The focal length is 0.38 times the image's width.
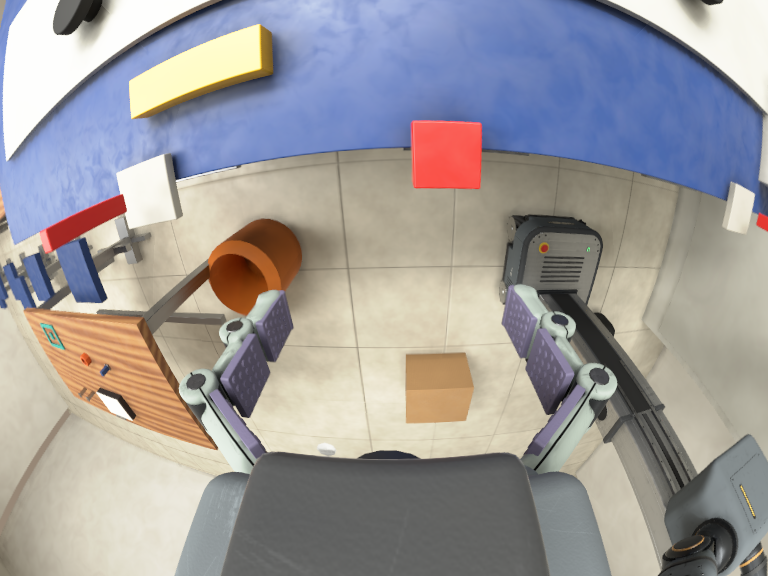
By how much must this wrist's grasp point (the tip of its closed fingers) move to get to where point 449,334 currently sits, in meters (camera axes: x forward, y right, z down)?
(1.442, 0.355, 0.248)

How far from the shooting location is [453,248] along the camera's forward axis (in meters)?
1.338

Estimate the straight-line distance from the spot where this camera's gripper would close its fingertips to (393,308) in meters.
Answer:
1.378

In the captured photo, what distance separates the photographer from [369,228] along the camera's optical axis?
4.299ft

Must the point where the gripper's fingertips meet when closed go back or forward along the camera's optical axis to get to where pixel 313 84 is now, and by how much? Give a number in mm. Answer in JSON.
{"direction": "forward", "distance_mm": 89}

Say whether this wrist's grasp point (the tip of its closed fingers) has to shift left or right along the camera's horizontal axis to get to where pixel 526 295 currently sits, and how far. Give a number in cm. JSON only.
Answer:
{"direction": "right", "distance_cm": 5.7}

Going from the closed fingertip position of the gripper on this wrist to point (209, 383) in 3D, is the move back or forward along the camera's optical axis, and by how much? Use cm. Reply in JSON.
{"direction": "back", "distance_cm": 5.8}

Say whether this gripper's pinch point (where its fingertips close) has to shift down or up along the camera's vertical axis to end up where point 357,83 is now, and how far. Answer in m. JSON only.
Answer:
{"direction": "up", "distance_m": 0.200}

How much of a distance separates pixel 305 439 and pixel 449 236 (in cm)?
201.5

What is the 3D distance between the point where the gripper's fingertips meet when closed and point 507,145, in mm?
218

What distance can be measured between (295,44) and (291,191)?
1.099 metres

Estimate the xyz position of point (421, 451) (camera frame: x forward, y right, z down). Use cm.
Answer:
(221.5, 31.8, 138.5)

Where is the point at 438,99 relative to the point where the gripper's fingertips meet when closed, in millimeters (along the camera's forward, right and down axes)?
(93, 45, -185)

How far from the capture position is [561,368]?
3.24 inches

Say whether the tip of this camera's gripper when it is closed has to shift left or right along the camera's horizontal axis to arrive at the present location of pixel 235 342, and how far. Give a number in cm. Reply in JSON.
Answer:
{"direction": "left", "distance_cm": 6.3}

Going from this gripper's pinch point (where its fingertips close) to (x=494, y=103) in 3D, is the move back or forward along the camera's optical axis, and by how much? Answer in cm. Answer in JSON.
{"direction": "forward", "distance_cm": 9.0}

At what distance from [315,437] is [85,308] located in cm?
247.0

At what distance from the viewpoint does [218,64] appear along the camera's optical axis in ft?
0.621

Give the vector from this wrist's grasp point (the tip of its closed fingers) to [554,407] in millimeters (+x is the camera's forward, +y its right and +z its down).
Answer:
(-53, 55, 34)

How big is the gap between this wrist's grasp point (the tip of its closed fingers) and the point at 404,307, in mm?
1375
